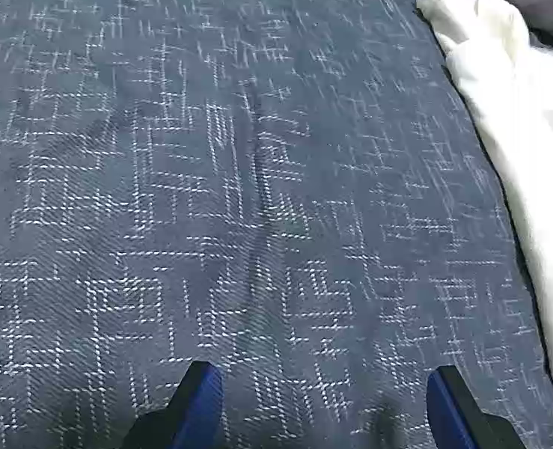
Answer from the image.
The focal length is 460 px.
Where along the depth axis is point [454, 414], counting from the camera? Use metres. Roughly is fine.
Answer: around 0.09 metres
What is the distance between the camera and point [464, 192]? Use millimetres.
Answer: around 225 millimetres
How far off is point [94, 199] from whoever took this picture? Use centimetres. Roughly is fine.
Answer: around 15 centimetres
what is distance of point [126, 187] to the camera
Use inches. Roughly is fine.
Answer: around 6 inches
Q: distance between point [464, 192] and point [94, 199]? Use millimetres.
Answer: around 176 millimetres
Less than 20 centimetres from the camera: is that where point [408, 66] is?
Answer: no
